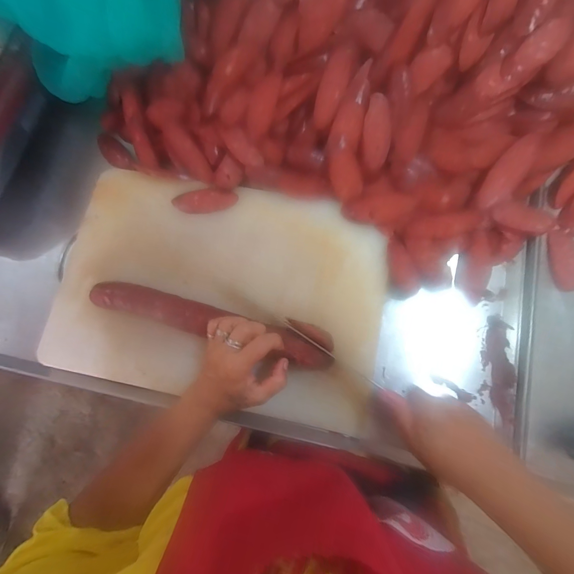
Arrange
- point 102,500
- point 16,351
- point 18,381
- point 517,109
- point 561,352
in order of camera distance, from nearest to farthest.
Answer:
point 102,500 < point 517,109 < point 561,352 < point 16,351 < point 18,381

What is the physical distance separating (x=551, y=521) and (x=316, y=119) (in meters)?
0.458

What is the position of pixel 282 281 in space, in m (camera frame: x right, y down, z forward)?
(-0.006, -0.008, 0.424)

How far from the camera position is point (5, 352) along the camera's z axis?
456mm

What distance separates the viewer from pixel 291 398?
0.397 m

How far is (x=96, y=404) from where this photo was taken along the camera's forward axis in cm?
125.6

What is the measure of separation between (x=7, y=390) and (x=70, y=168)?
1321 millimetres

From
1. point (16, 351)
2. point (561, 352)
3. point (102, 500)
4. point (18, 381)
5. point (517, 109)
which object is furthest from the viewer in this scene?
point (18, 381)

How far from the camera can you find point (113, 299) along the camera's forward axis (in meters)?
0.401

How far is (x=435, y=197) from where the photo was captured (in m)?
0.400

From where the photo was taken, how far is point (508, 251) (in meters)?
0.428

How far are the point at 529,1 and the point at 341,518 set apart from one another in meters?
0.517

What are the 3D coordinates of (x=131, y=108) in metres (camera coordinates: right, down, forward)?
(-0.232, -0.267, 0.470)

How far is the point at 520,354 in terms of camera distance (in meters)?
0.400

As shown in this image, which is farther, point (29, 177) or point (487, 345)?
point (29, 177)

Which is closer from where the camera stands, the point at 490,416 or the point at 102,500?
the point at 102,500

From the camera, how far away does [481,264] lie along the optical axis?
424mm

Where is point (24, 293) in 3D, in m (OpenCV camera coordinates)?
(-0.396, 0.009, 0.475)

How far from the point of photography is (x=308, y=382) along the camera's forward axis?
40.1cm

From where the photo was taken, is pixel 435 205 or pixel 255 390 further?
pixel 435 205

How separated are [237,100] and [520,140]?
0.355 metres

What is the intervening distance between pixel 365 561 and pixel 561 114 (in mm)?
498

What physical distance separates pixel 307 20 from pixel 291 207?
0.687 ft
